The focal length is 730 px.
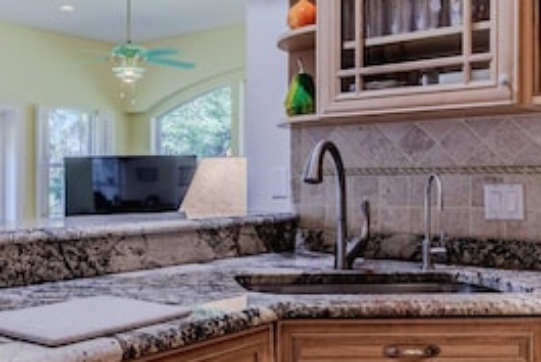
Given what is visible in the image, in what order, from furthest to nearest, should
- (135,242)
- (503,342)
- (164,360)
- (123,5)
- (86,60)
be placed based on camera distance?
(86,60), (123,5), (135,242), (503,342), (164,360)

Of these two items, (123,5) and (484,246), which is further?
(123,5)

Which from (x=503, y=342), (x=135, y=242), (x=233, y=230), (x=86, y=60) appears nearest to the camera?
(x=503, y=342)

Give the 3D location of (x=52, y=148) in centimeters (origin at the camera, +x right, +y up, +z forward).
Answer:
(-215, 32, 694)

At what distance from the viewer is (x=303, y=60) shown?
2.64 m

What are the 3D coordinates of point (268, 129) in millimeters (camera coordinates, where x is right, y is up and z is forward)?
(-16, 191, 2790)

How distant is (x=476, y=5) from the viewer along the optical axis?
2.06m

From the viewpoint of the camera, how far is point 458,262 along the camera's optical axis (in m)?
2.35

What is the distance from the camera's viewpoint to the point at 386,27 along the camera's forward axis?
222cm

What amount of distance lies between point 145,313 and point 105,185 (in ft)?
17.2

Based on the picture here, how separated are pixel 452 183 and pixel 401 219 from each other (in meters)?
0.20

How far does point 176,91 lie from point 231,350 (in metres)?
6.08

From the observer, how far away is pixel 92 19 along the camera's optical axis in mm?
6594

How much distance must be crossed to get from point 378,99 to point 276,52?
730mm

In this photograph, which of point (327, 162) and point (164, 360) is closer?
point (164, 360)

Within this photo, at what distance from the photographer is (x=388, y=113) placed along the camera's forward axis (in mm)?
2146

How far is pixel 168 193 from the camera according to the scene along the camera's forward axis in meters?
6.53

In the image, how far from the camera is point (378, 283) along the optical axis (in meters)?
2.10

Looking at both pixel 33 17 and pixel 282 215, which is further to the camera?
pixel 33 17

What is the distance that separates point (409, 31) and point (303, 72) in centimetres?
45

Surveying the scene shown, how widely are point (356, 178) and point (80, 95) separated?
5264mm

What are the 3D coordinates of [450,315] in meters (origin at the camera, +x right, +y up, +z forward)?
(0.38, -0.29, 1.63)

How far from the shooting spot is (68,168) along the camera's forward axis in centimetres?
650
